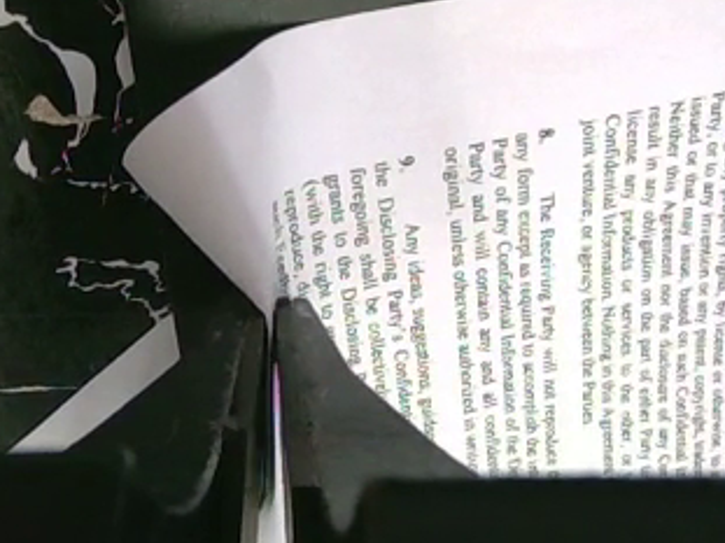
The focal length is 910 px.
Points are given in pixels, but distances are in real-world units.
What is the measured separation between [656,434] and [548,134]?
73 millimetres

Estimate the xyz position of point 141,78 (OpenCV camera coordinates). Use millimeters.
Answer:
(-34, -30, 136)

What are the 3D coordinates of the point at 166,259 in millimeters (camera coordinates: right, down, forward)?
(-33, -2, 150)

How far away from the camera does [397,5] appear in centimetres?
14.2

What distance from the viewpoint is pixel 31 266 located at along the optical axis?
0.143 meters

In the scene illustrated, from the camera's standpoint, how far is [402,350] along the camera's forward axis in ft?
0.546

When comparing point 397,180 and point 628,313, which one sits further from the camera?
point 628,313

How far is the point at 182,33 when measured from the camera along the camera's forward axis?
135 millimetres

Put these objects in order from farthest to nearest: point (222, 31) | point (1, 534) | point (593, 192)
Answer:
point (593, 192)
point (222, 31)
point (1, 534)

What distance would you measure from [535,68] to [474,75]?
11 mm

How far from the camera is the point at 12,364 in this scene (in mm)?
149

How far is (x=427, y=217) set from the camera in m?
0.156

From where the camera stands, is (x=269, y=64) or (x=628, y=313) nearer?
(x=269, y=64)

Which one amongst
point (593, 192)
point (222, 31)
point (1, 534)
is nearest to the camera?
point (1, 534)

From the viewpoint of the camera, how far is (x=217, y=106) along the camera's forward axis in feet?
0.454

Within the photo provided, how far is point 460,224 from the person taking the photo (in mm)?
159

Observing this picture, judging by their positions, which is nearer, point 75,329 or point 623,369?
point 75,329

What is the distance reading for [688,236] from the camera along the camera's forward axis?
17.5cm

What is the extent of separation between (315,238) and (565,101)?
48 millimetres

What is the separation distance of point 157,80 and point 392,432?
0.238ft

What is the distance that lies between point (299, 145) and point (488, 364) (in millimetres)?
58

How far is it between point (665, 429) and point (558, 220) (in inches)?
2.24

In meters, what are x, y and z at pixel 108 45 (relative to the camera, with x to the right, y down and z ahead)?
(-0.038, -0.034, 0.133)
